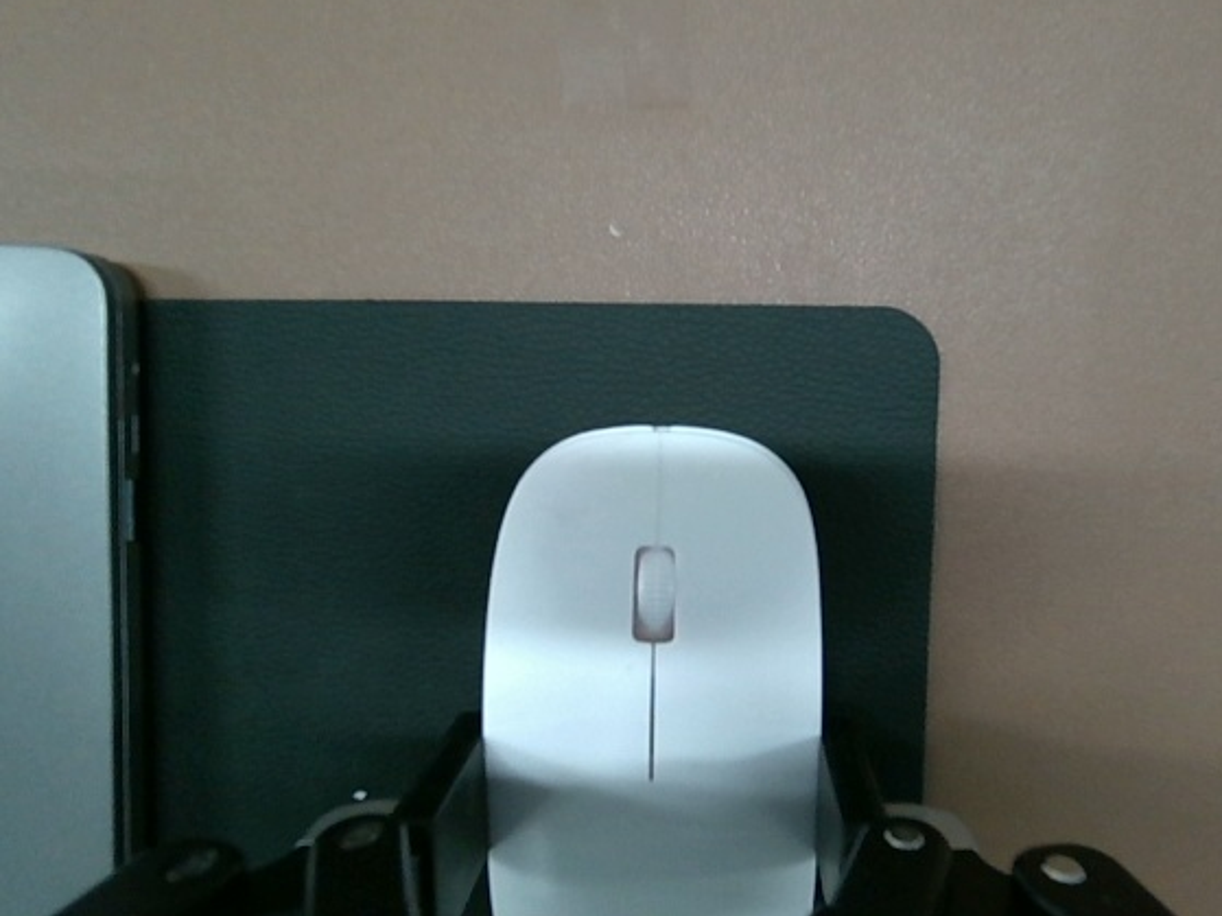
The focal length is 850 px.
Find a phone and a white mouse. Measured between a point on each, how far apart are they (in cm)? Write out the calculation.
Phone: at (71, 429), depth ≈ 15.4 cm
White mouse: at (652, 689), depth ≈ 14.5 cm
Difference in the image plane ≈ 11.6 cm
Depth difference = 15.4 - 14.5 = 0.9 cm
Distance = √(difference in the image plane² + depth difference²) = √(11.6² + 0.9²) = 11.6 cm
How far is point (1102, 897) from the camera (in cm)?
9.9
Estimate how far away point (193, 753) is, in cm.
16.7
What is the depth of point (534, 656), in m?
0.145
